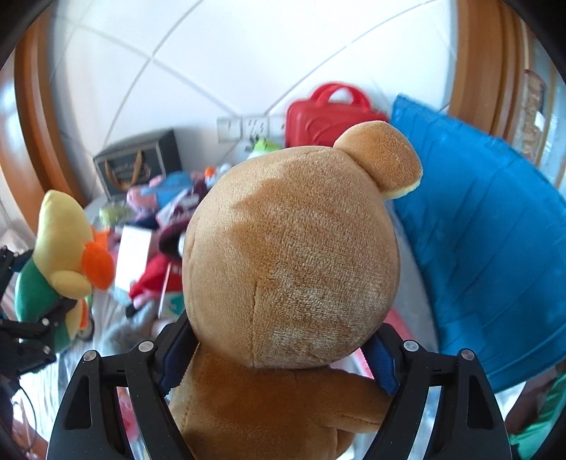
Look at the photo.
**In the actual world, point <159, 190> is how far from the brown teddy bear located at <294, 262>? Answer in a sentence.**
A string stretched from point <159, 190> to the brown teddy bear located at <294, 262> would measure 16.7 inches.

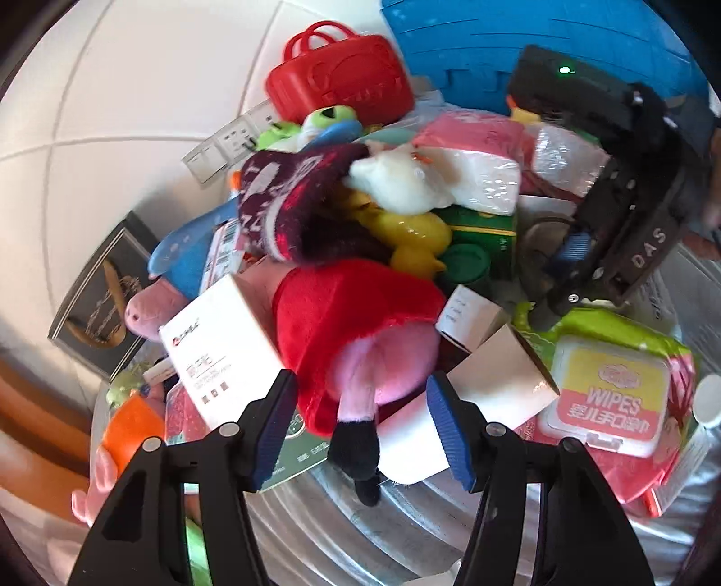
**In the actual world, the red dress located at <352, 325> is how far from the white carton located at <221, 347>? Answer in a sentence.**
A string stretched from the red dress located at <352, 325> to the white carton located at <221, 347> would measure 4.0 inches.

